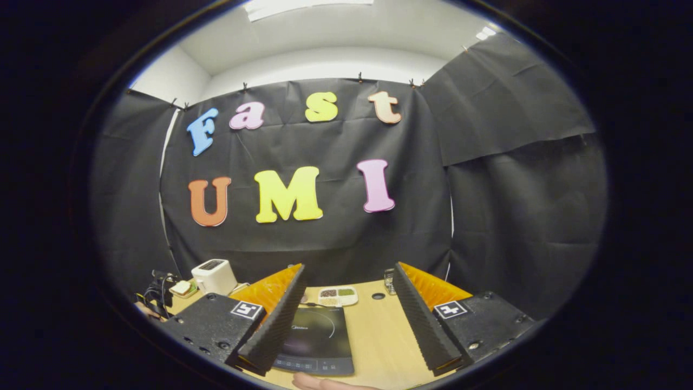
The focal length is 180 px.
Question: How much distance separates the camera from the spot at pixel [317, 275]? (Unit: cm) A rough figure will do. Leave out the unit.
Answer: 82

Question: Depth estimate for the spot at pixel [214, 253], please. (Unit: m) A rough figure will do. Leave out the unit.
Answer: 0.74

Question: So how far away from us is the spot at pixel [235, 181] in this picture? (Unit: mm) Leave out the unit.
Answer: 814

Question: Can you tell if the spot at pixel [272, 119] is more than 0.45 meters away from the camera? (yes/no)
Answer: Yes.

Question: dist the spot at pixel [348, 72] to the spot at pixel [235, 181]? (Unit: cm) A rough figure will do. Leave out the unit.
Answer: 116

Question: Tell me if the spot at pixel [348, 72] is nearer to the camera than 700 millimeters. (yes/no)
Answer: No.

